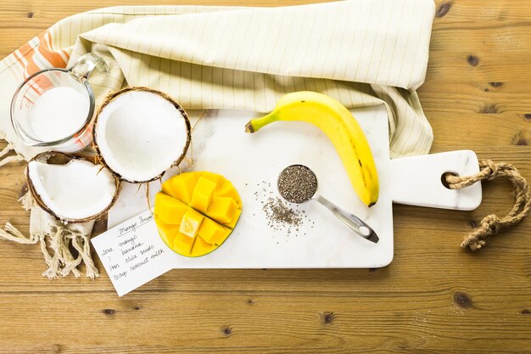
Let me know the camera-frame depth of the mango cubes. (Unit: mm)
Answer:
Around 763 mm.
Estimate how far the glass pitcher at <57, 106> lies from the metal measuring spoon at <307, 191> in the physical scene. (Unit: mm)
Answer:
Around 302 mm.
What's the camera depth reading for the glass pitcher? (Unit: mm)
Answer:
Depth: 772 mm.
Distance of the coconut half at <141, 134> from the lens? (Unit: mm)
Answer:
The depth is 776 mm.
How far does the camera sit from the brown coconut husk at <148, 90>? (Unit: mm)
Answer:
The brown coconut husk at <148, 90> sits about 757 mm away.
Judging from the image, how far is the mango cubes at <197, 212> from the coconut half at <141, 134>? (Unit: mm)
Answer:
It's about 111 mm.
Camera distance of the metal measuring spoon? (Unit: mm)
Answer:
774 mm or so.
